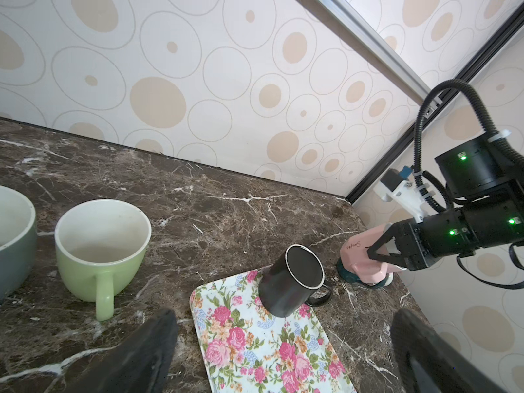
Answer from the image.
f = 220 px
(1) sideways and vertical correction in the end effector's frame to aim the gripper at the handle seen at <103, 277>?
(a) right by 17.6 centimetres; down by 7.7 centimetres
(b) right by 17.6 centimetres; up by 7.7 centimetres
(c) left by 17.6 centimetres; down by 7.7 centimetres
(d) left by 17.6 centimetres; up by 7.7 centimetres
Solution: (c)
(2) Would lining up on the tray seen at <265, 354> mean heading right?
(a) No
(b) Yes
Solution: (a)
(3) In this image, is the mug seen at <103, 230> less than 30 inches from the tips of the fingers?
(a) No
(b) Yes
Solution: (b)
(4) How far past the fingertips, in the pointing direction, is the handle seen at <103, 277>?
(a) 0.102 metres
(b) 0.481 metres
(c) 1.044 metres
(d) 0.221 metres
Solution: (a)
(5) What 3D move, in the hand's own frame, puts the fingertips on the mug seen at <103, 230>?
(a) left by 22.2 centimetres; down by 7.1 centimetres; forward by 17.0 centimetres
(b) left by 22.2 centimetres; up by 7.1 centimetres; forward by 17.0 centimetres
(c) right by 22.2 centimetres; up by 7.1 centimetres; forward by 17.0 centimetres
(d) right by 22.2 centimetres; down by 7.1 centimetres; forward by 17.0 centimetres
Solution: (a)
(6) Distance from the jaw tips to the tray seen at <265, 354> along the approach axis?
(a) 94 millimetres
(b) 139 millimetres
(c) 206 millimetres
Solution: (b)
